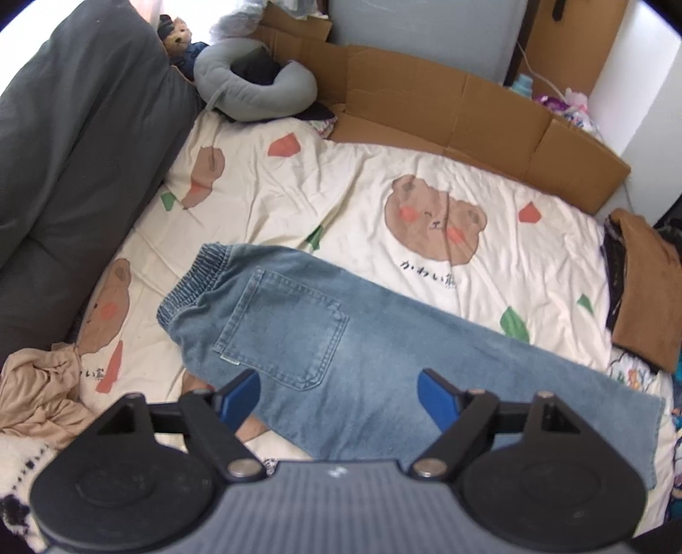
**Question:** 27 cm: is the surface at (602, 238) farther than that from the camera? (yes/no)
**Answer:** yes

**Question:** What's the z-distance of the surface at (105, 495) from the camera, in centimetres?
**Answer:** Approximately 3.9 cm.

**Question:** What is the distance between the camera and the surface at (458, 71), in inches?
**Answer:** Maybe 21.1 in.

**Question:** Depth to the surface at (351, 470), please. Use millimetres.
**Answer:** Approximately 59 mm.

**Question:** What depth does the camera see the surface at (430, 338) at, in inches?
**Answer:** Somewhere near 17.2 in.

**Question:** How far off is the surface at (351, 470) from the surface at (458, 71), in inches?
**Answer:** Roughly 30.1 in.

